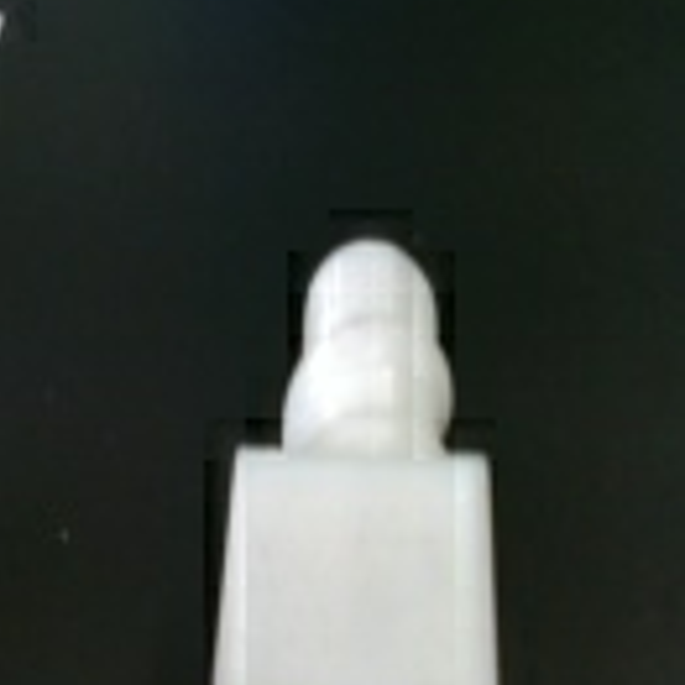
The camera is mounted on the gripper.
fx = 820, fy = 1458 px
the spot at pixel (112, 326) distance from viewpoint = 0.150 meters
the spot at pixel (473, 18) distance from viewpoint = 0.181 meters
the spot at pixel (101, 420) distance from viewpoint = 0.141 meters
the spot at pixel (232, 70) distance from viewpoint = 0.177 meters
the spot at pixel (70, 509) distance from viewpoint = 0.135 meters
the spot at pixel (75, 541) distance from viewpoint = 0.132 meters
camera depth of the spot at pixel (447, 614) = 0.088 meters
